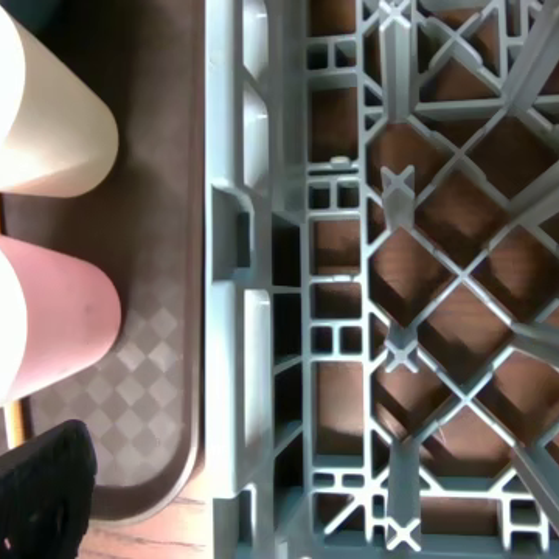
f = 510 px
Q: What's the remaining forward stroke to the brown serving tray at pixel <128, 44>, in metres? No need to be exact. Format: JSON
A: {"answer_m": 0.22}
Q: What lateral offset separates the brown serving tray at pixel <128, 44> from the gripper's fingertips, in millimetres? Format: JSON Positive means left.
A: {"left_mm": 110}
